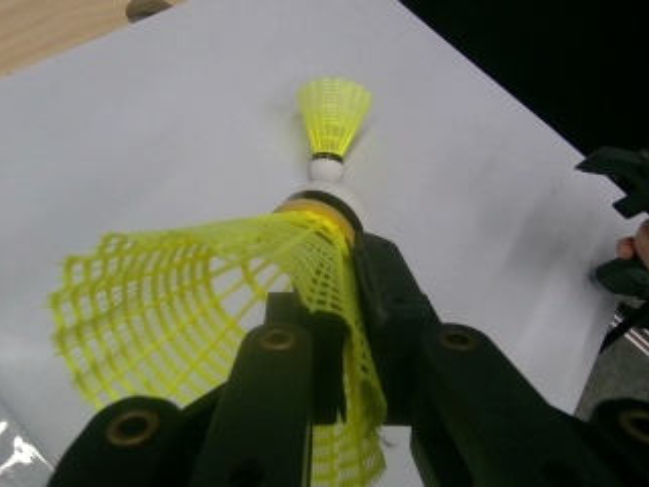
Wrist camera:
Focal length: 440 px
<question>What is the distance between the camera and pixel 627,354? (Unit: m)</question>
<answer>1.377 m</answer>
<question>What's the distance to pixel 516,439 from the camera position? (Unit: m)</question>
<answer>0.052 m</answer>
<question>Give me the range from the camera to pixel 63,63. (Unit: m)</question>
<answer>0.334 m</answer>
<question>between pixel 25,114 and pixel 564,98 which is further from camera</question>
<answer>pixel 564,98</answer>
